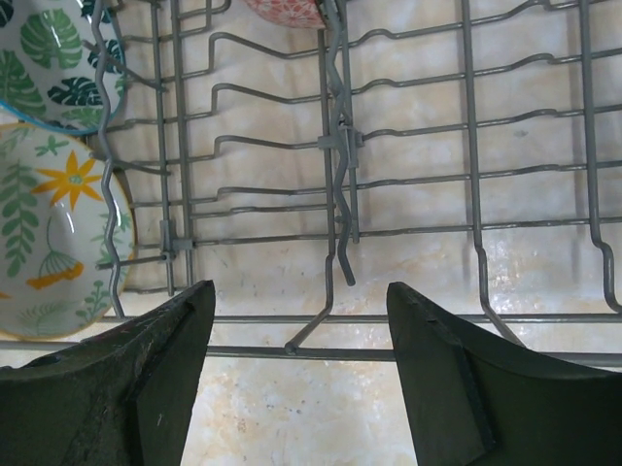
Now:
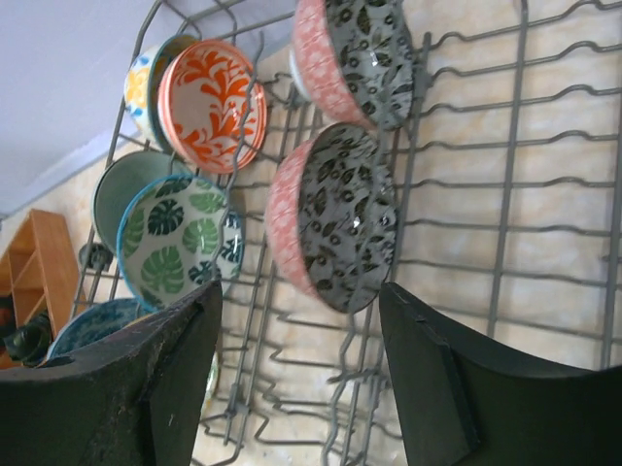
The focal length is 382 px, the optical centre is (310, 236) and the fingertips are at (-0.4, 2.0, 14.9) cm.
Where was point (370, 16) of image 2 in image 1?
out of view
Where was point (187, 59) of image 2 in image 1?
out of view
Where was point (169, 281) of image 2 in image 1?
[21, 102]
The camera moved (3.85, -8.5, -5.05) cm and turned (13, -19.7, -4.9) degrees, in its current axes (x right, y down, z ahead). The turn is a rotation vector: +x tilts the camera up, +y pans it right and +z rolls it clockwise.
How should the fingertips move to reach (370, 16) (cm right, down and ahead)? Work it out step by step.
In image 1: out of view, so can't triangulate
Depth ≈ 28.9 cm
Right of the camera ≈ 4.6 cm
Down from the camera ≈ -16.8 cm
Offset = (right, down, depth) - fingertips = (4.6, -16.8, 28.9) - (-0.4, 2.0, 14.9) = (5.0, -18.8, 14.0) cm
Between the fingers? no
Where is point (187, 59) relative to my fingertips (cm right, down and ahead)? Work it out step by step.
In image 1: out of view, so can't triangulate
Depth ≈ 32.7 cm
Right of the camera ≈ -10.7 cm
Down from the camera ≈ -15.3 cm
Offset = (right, down, depth) - fingertips = (-10.7, -15.3, 32.7) - (-0.4, 2.0, 14.9) = (-10.3, -17.3, 17.8) cm
Between the fingers? no
